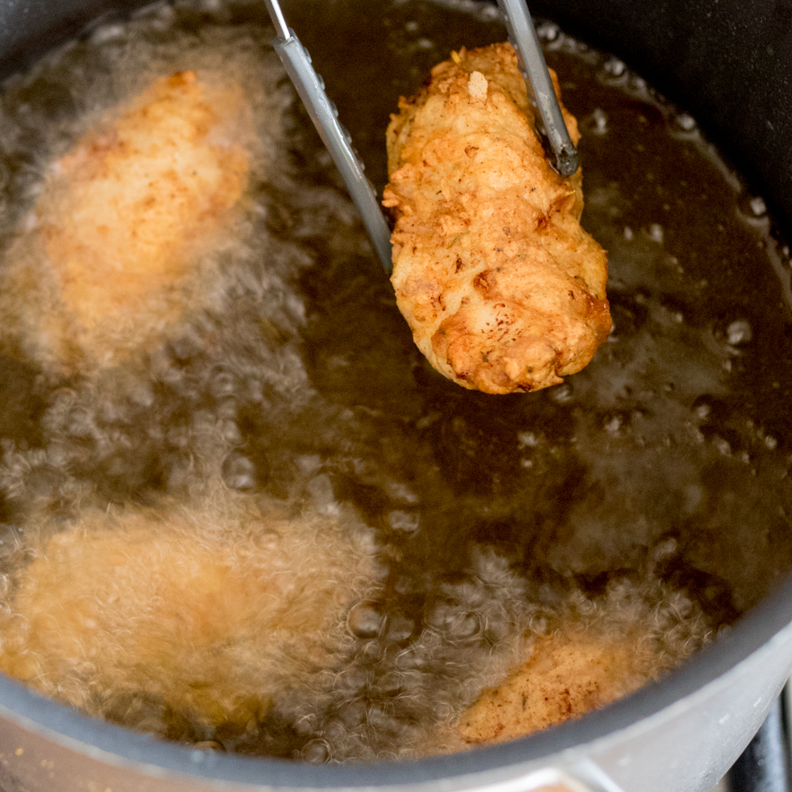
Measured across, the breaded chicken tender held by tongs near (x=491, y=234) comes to 0.044 metres.
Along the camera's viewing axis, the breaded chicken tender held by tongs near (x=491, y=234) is 0.394 metres out.
